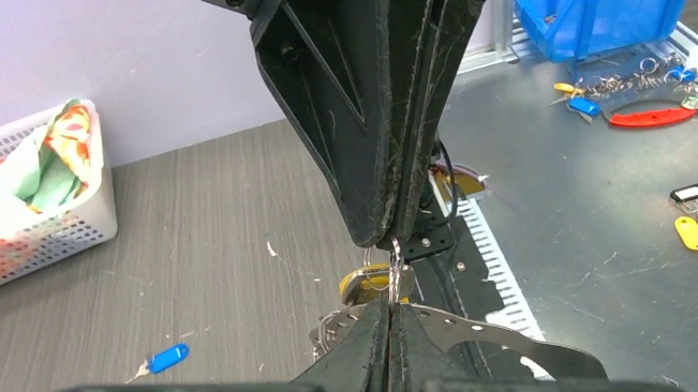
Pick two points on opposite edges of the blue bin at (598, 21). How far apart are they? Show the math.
Real span ≈ 23.9 cm
Edge pixels: (524, 28), (673, 28)
Span in the image = 673 - 524 = 149 px
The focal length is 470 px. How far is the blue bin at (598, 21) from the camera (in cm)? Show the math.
Depth = focal length · real span / span in the image = 470 · 23.9 / 149 = 75.4 cm
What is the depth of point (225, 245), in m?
0.64
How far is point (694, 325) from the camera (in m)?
0.47
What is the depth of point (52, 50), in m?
0.67
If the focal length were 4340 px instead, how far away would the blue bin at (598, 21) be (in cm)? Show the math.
Depth = focal length · real span / span in the image = 4340 · 23.9 / 149 = 696.1 cm
